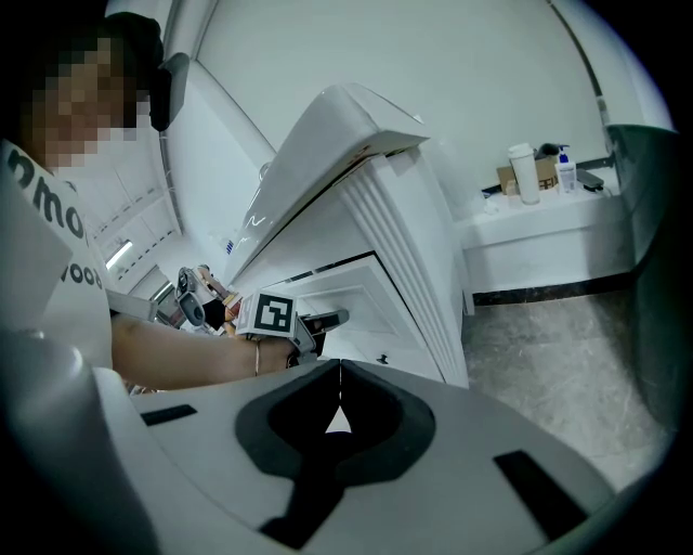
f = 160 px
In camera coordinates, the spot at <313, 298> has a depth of 37.7 centimetres.
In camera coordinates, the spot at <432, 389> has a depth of 6.5 centimetres.
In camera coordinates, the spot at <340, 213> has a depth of 17.9 centimetres.
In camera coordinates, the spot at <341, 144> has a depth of 9.2 centimetres.
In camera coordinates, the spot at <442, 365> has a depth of 29.5 centimetres.
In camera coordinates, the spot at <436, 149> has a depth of 42.4 centimetres.
